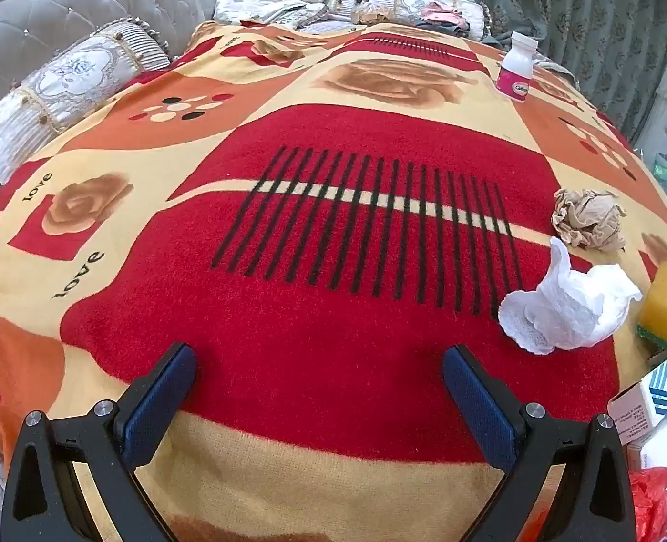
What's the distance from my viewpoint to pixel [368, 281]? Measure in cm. 12.8 cm
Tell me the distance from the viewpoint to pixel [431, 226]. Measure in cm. 15.0 cm
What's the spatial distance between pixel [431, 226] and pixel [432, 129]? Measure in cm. 11.8 cm
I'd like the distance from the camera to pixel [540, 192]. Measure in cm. 17.9 cm
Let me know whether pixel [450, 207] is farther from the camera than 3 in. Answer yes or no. yes
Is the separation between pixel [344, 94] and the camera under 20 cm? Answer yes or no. no
